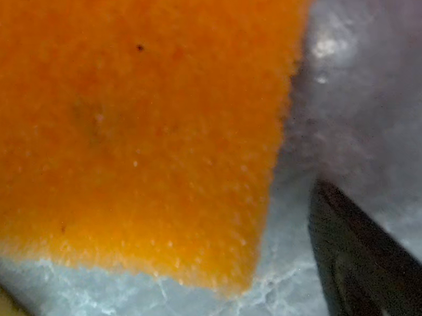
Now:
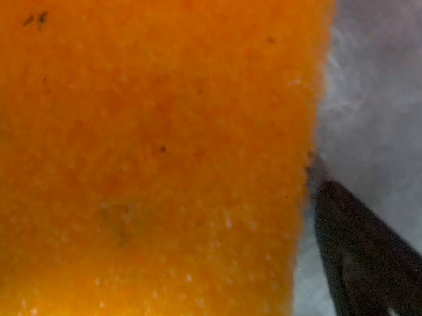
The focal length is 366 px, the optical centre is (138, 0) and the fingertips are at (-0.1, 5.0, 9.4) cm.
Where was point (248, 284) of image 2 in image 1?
[220, 195]
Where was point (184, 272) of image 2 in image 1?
[156, 178]
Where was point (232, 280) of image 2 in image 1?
[204, 189]
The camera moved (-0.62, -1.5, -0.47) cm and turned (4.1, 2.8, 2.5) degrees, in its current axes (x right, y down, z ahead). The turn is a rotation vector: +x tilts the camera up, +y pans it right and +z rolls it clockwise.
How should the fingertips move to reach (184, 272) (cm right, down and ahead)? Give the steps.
Match in image 1: (156, 178)
Lens distortion: small, but non-square pixels can throw off triangulation
Depth by eye ≈ 8.6 cm
Right of the camera ≈ 1.1 cm
Down from the camera ≈ 6.0 cm
Offset = (right, down, depth) - fingertips = (1.1, 6.0, 8.6) - (-0.1, 5.0, 9.4) = (1.2, 1.0, -0.8) cm
Between the fingers? yes
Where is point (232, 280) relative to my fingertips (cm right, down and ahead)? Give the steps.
Match in image 1: (204, 189)
Lens distortion: small, but non-square pixels can throw off triangulation
Depth by eye ≈ 8.7 cm
Right of the camera ≈ 2.2 cm
Down from the camera ≈ 6.2 cm
Offset = (right, down, depth) - fingertips = (2.2, 6.2, 8.7) - (-0.1, 5.0, 9.4) = (2.3, 1.2, -0.7) cm
Between the fingers? maybe
